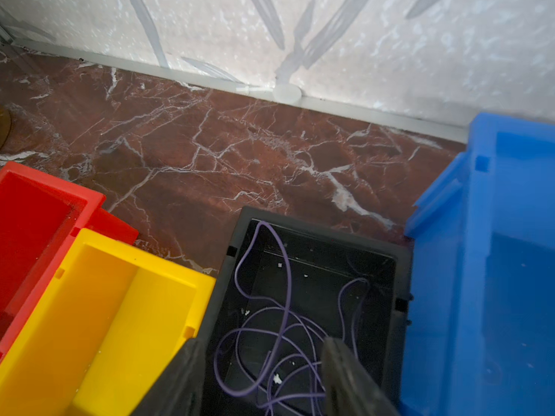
Question: Is the blue bin at (534, 249) less than 40 cm from where the fingers end? True or false?
Answer: True.

